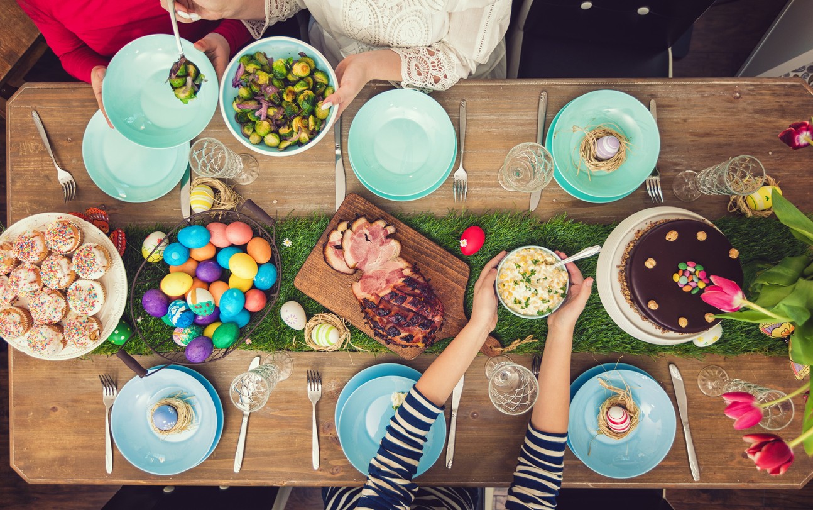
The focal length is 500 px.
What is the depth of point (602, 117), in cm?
90.4
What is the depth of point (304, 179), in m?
0.972
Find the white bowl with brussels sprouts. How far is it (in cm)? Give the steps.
Location: (278, 96)
Endpoints: (273, 155), (283, 38)
Apparent size = sqrt((283 - 273)**2 + (155 - 38)**2) = 117 px
True size ~ 19.8 cm
Depth = focal length * true size / apparent size = 500 * 19.8 / 117 = 84.6 cm
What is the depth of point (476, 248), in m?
0.935
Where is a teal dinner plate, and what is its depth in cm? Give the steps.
Location: (154, 94)
Endpoints: (119, 50), (194, 136)
Apparent size = sqrt((194 - 119)**2 + (136 - 50)**2) = 114 px
True size ~ 19.4 cm
Depth = focal length * true size / apparent size = 500 * 19.4 / 114 = 85.1 cm
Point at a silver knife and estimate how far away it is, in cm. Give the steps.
Location: (540, 141)
Endpoints: (534, 210), (544, 90)
Apparent size = sqrt((544 - 534)**2 + (210 - 90)**2) = 120 px
True size ~ 22.6 cm
Depth = focal length * true size / apparent size = 500 * 22.6 / 120 = 94.2 cm
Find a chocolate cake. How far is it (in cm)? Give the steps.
Location: (677, 273)
Endpoints: (640, 314), (716, 229)
Apparent size = sqrt((716 - 640)**2 + (314 - 229)**2) = 114 px
True size ~ 18.3 cm
Depth = focal length * true size / apparent size = 500 * 18.3 / 114 = 80.3 cm
